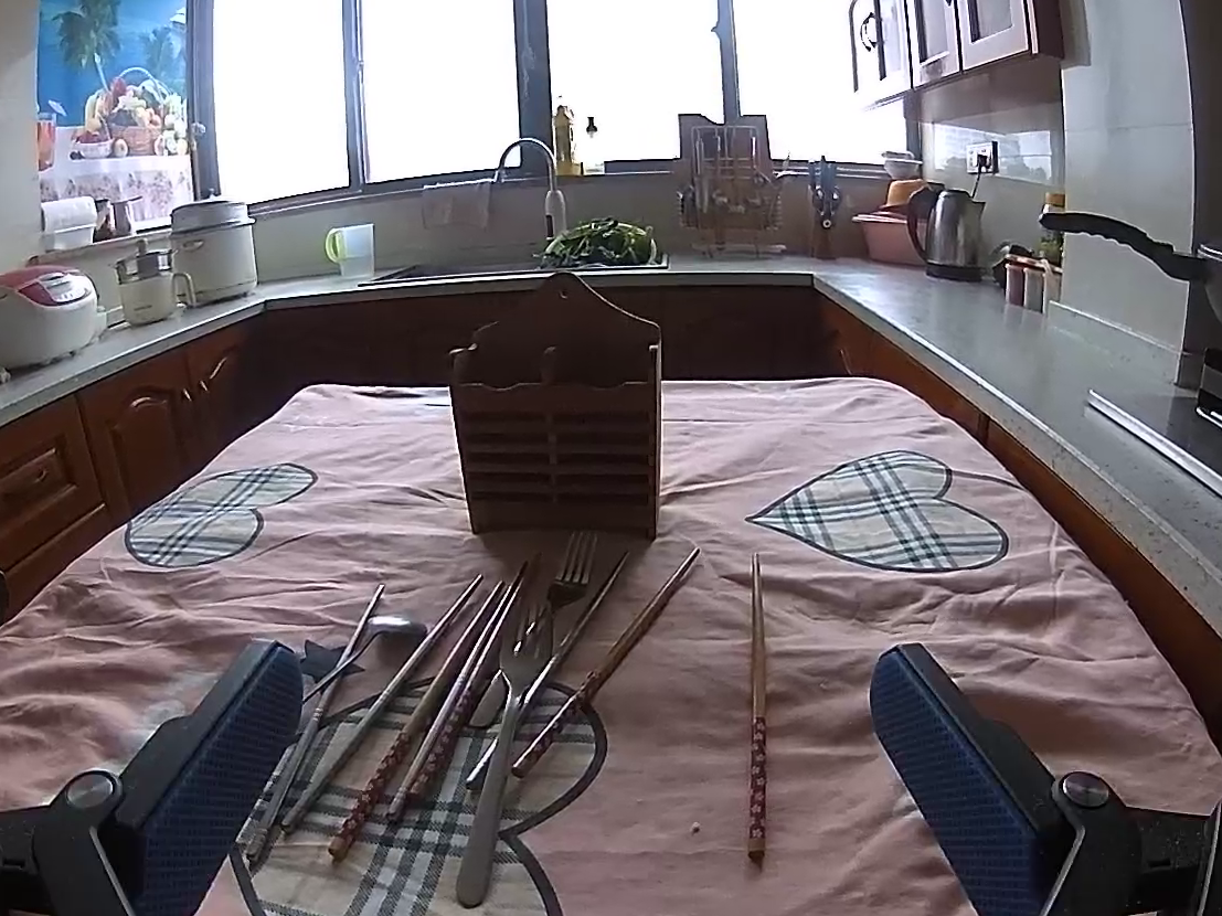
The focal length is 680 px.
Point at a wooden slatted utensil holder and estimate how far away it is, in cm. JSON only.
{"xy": [554, 385], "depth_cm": 46.1}
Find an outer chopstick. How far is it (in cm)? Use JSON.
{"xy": [461, 649], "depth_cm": 36.8}
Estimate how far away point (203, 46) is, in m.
2.047
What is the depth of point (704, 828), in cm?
24.8
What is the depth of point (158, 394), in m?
1.272
